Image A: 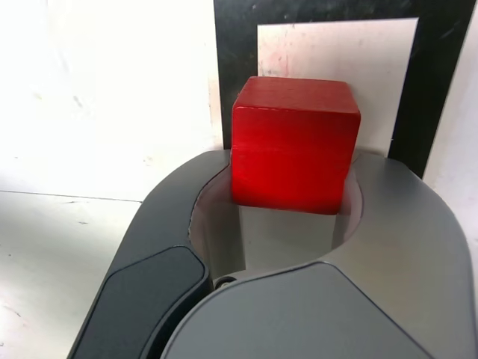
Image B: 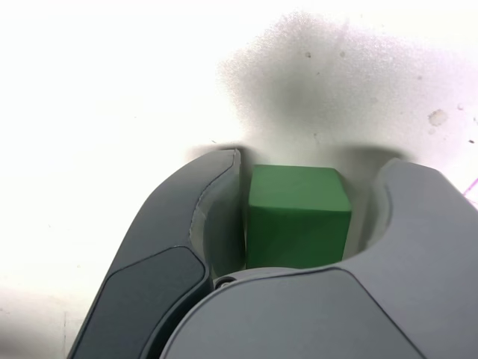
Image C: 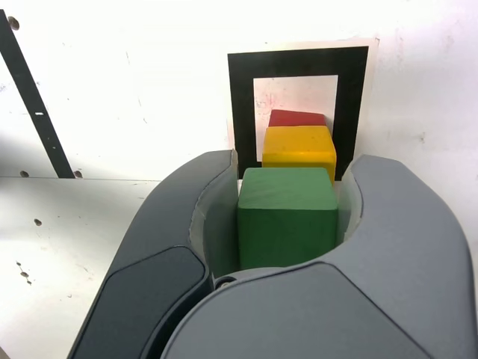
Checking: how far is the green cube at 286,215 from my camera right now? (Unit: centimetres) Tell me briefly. Estimated at 11.0 centimeters.
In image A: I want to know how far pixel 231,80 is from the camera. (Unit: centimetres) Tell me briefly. Looks like 13.3 centimeters.
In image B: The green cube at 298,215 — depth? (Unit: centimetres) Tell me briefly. I'd estimate 11.0 centimeters.
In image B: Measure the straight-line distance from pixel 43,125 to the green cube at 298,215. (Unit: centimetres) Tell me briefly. roughly 13.7 centimeters
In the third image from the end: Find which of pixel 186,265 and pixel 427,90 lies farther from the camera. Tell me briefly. Pixel 427,90 is further away.
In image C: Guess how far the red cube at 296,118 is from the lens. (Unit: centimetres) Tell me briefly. I'd estimate 21.9 centimeters.
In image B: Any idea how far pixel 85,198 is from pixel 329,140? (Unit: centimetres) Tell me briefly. ~13.8 centimeters
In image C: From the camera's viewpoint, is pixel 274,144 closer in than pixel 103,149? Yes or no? Yes.
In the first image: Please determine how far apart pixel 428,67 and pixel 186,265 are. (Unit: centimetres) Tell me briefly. Straight line: 12.1 centimeters.
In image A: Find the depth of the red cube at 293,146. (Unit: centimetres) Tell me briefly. Roughly 9.6 centimeters.
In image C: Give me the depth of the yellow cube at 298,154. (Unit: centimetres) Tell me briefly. It's about 16.1 centimeters away.
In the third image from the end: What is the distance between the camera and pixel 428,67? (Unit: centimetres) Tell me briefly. 11.7 centimeters, roughly.
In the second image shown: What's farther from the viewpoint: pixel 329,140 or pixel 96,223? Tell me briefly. Pixel 96,223, it's more distant.
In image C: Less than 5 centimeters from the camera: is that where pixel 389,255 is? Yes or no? No.
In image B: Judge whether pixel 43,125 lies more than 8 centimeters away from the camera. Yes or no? Yes.
